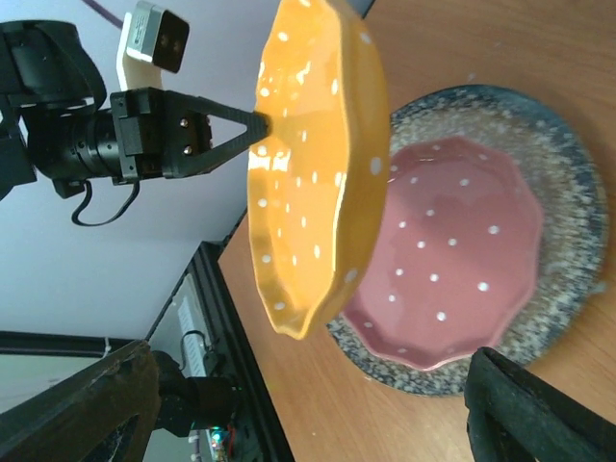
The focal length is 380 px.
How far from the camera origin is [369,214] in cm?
14.6

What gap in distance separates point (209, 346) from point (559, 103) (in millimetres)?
538

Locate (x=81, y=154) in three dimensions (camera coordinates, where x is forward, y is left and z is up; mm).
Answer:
(298, 181, 60)

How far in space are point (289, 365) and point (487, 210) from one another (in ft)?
0.938

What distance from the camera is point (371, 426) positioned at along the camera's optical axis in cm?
34.3

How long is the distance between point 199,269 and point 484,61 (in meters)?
0.545

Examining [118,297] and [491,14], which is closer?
[491,14]

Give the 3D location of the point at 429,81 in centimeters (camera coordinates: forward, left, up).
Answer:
(39.7, -12.9, 15.7)

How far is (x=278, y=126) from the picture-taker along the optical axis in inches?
11.28

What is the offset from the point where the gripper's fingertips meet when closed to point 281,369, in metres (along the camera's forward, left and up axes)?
(0.361, 0.033, -0.137)

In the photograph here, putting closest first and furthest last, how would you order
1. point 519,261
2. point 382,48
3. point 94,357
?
point 519,261 → point 382,48 → point 94,357

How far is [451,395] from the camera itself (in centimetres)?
27.9

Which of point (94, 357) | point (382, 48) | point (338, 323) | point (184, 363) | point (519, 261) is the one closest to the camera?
point (519, 261)

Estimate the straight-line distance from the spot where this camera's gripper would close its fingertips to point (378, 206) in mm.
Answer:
71

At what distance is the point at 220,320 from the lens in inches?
22.63

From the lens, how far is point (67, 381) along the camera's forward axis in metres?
0.068

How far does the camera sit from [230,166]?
25.68 inches

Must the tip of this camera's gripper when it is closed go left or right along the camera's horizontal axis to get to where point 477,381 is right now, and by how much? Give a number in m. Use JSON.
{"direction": "right", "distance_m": 0.039}

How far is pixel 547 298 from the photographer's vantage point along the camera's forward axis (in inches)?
9.96

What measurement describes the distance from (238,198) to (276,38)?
0.469 meters

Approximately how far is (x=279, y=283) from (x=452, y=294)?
140mm

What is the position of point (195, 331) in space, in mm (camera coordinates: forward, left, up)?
(634, 189, -173)

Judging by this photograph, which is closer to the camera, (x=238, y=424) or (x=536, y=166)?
(x=536, y=166)

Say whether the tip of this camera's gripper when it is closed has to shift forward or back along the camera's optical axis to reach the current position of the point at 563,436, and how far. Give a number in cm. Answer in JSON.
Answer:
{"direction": "back", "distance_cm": 3.7}

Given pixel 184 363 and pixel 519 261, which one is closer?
pixel 519 261

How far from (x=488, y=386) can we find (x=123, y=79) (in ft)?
1.001

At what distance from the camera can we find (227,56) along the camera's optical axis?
549mm
